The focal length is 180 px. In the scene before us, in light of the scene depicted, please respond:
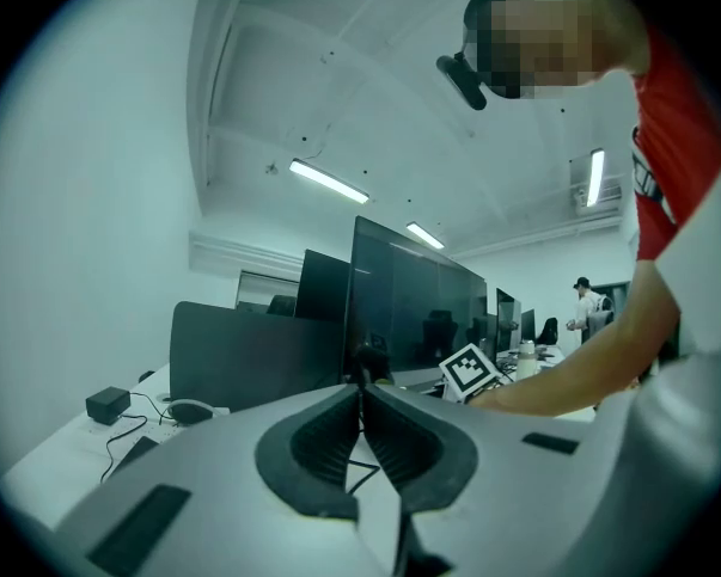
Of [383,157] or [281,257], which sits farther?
[281,257]

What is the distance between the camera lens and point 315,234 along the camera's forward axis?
3.601 meters

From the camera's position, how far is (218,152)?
202.6cm

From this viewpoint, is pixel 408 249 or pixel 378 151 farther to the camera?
pixel 378 151

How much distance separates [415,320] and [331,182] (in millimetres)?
2460

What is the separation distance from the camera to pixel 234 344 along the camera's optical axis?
30.7 cm

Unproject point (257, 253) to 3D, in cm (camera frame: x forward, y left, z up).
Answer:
(270.6, 169.1, 57.8)

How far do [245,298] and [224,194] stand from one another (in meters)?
1.987

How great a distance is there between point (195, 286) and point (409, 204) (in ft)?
13.810

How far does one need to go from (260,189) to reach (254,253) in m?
1.333

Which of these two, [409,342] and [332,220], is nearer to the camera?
[409,342]

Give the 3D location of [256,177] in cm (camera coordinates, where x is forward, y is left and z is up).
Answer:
(263.4, 182.6, 197.8)

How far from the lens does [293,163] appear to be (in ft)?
6.330

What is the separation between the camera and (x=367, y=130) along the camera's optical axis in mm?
2017

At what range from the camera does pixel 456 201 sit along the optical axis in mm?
3115

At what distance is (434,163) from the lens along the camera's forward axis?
240.0 centimetres

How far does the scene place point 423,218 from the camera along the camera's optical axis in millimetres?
3749

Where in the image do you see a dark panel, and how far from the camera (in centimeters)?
(248,357), 31.9 centimeters
